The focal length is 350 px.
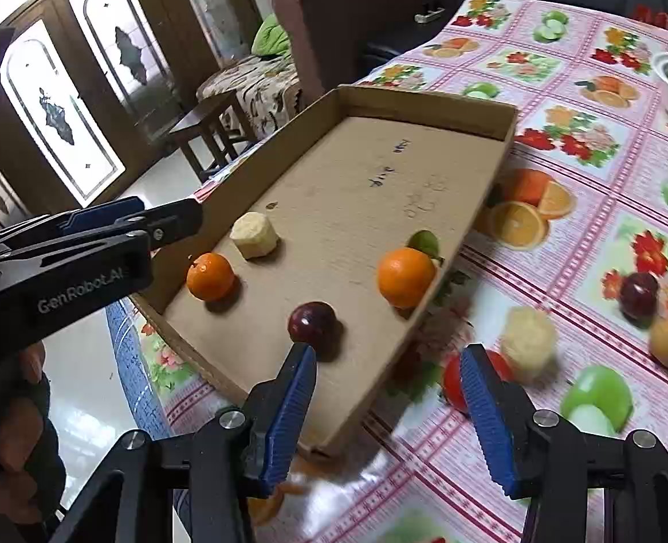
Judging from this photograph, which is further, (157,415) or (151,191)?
(151,191)

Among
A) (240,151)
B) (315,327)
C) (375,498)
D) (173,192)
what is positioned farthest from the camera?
(173,192)

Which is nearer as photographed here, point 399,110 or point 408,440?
point 408,440

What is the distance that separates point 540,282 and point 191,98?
10.860 feet

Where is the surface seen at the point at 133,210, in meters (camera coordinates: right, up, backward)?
(-0.124, 0.035, -0.188)

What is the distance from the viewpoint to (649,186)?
0.642 ft

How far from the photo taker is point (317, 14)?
3.574 feet

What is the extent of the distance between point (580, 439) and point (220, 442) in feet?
0.270

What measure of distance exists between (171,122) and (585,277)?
329.8 cm

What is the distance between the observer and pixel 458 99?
28.1 cm

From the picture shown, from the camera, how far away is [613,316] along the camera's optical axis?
15.9 centimetres

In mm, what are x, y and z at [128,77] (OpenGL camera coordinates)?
(-1766, 1543, -2226)

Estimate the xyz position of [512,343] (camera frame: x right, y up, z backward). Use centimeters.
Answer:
(8.2, -3.5, -14.7)

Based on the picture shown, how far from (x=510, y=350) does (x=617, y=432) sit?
8.0 centimetres

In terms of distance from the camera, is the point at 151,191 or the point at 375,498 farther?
the point at 151,191

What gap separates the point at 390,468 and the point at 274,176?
271 mm

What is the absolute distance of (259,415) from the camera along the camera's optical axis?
0.082 meters

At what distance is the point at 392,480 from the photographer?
15.3 cm

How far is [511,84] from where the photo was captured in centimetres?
33.4

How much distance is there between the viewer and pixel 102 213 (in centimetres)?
16.9

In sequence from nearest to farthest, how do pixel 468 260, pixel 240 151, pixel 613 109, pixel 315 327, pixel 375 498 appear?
pixel 375 498 → pixel 315 327 → pixel 468 260 → pixel 613 109 → pixel 240 151

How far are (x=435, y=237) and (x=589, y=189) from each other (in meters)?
0.137

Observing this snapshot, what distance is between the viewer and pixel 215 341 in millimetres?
238
